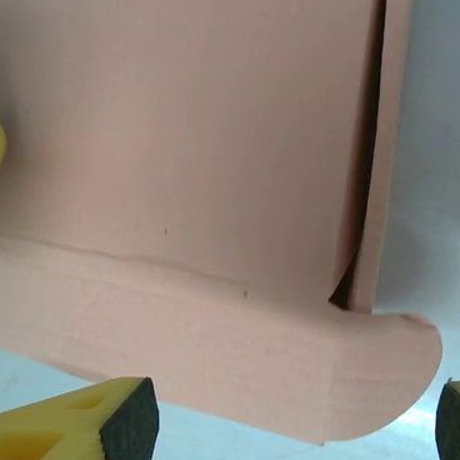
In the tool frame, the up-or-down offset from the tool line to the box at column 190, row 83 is 5 centimeters up.
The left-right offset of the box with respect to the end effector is 3 centimeters to the left.
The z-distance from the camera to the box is 14 centimeters.
